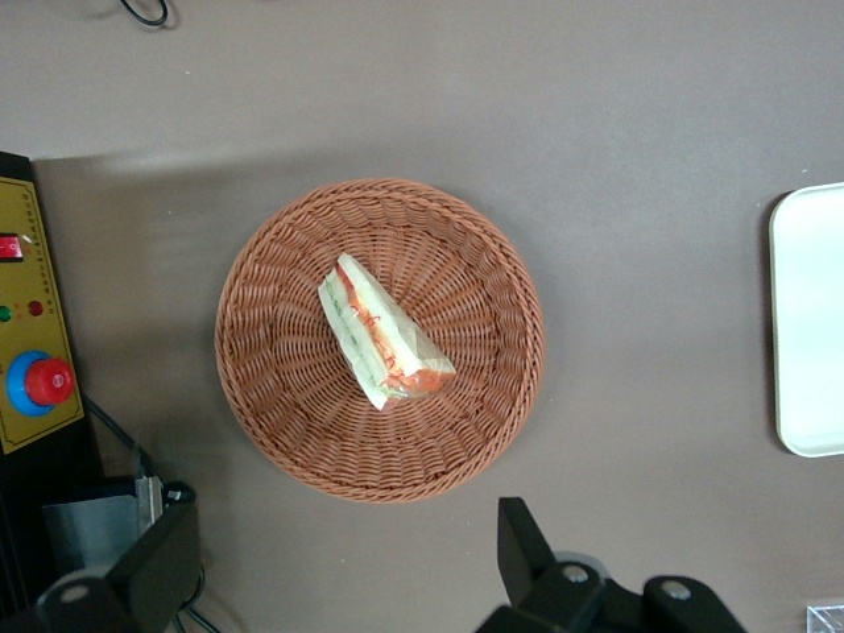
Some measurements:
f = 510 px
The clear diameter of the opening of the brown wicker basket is 27.3 cm.
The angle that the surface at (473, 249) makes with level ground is 64 degrees.
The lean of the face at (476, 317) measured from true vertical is 85 degrees.
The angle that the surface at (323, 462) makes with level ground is 58 degrees.
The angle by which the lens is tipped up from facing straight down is 8 degrees.
